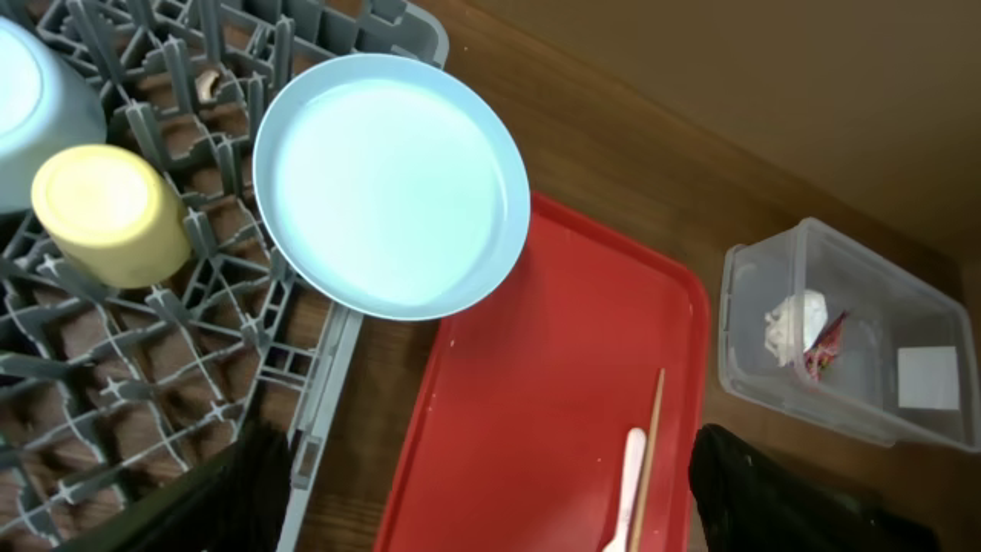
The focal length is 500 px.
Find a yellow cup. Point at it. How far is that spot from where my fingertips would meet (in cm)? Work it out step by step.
Where the fingertips would meet: pixel (486, 453), depth: about 9.5 cm
Yellow cup: pixel (106, 215), depth: about 25.9 cm
Ahead = object depth - fingertip depth = 25.9 - 9.5 = 16.4 cm
Right of the fingertips: about -20.2 cm
Down from the fingertips: about -6.6 cm
Straight-line distance = sqrt(ahead^2 + right^2 + down^2) = sqrt(16.4^2 + (-20.2)^2 + (-6.6)^2) = 26.8 cm
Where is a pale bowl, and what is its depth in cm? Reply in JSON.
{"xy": [31, 106], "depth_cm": 27.1}
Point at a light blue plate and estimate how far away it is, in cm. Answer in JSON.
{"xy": [390, 183], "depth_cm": 34.3}
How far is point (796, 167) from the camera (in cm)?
69.2
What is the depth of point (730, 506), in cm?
8.1
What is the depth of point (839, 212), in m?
0.734
